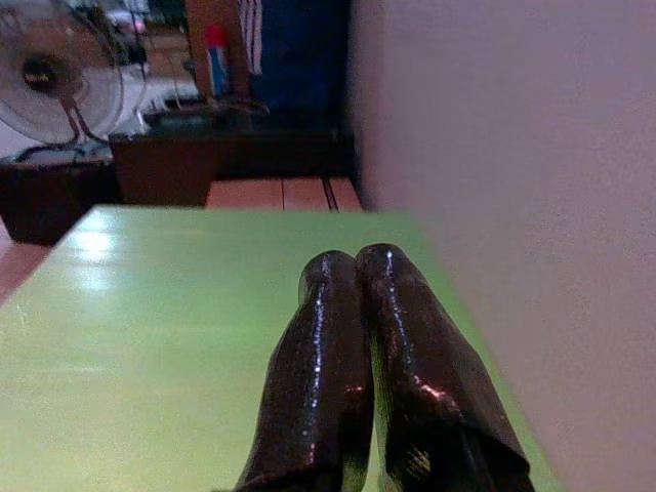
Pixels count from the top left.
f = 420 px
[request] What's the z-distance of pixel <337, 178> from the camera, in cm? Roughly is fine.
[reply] Approximately 94 cm.
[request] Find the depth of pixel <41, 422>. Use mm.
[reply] That's 293 mm.
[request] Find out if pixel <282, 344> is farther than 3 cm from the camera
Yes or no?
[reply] Yes
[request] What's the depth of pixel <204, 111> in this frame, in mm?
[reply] I'd estimate 960 mm.
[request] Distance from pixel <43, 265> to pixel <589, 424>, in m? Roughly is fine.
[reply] Roughly 0.53 m.
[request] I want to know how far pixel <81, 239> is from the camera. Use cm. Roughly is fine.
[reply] Somewhere near 51 cm.
